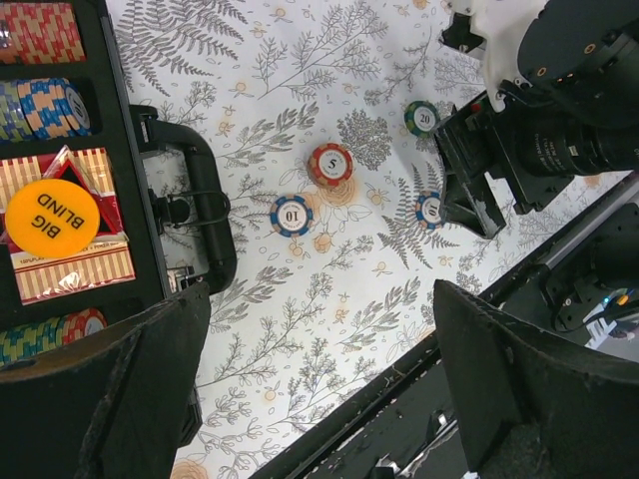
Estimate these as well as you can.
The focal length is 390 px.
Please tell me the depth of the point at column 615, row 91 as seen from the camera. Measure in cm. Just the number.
18.3
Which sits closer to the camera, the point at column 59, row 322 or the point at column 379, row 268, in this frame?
point at column 59, row 322
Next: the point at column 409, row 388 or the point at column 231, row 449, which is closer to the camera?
point at column 231, row 449
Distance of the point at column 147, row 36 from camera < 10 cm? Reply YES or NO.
NO
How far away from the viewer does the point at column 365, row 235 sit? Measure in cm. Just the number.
38.8
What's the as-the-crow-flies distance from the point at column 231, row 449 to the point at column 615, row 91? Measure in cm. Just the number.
36.2
